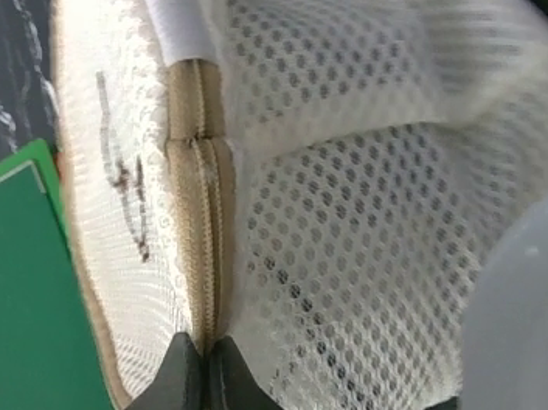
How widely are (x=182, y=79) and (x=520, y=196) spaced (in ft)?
0.356

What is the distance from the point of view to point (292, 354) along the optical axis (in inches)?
6.15

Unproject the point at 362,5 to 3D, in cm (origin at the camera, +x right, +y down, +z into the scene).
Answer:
(2.4, -5.4, 17.4)

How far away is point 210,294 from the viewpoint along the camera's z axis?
125 millimetres

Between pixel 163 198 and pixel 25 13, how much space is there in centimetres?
38.1

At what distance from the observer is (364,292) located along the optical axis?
0.166 m

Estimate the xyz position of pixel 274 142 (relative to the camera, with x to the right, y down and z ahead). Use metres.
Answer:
(0.000, -0.015, 0.153)

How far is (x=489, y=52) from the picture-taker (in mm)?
181

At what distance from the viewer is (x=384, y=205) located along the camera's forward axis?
0.551 feet

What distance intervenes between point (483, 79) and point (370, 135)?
40 millimetres

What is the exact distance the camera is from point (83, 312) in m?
0.470

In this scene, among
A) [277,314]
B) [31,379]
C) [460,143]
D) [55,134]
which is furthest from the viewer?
[31,379]

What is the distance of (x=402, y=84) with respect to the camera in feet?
0.558

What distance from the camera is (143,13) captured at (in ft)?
0.434

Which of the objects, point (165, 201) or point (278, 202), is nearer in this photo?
point (165, 201)

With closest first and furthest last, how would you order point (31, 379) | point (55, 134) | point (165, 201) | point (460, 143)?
point (165, 201) < point (460, 143) < point (55, 134) < point (31, 379)

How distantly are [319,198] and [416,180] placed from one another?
0.100 feet

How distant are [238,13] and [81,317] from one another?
378 mm

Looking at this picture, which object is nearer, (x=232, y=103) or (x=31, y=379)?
(x=232, y=103)

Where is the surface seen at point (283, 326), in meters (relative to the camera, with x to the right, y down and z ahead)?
(0.002, 0.031, 0.155)

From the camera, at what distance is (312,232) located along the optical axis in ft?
0.525

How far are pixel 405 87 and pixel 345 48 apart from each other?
0.020 m

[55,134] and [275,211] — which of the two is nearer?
[275,211]
